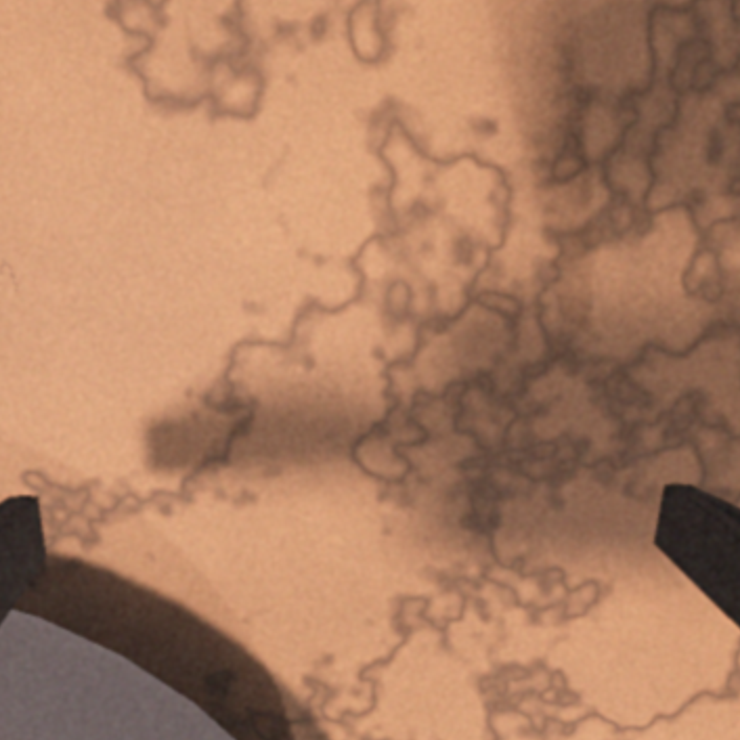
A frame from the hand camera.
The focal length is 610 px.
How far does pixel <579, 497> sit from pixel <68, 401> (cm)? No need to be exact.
About 11 centimeters.
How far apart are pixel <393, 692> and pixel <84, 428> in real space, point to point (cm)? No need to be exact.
About 9 centimeters.
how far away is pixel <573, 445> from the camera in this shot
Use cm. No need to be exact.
About 13 centimeters.
